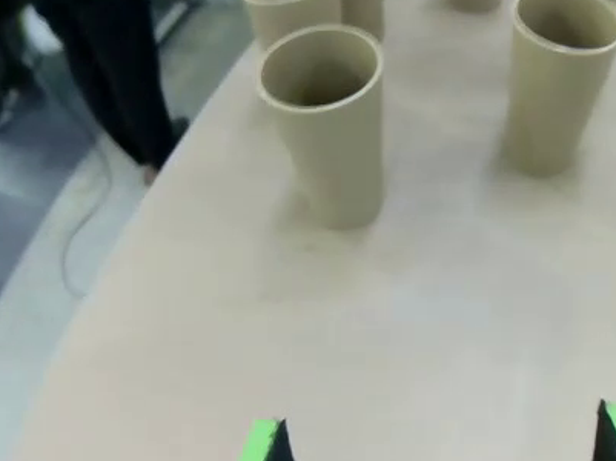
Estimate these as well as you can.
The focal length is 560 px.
(1) What's the actual width across the cup at (320, 71)?
A. 0.148 m
B. 0.075 m
C. 0.207 m
D. 0.105 m
Solution: B
